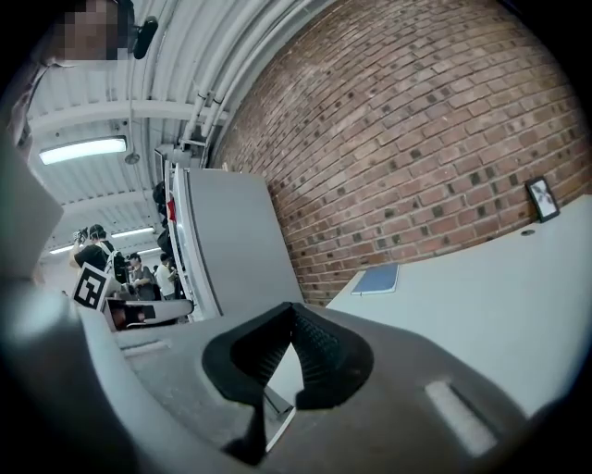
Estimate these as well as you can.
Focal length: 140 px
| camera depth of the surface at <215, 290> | 0.534 m. |
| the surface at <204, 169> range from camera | 0.634 m. |
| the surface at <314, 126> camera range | 0.653 m. |
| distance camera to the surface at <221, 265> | 0.584 m. |
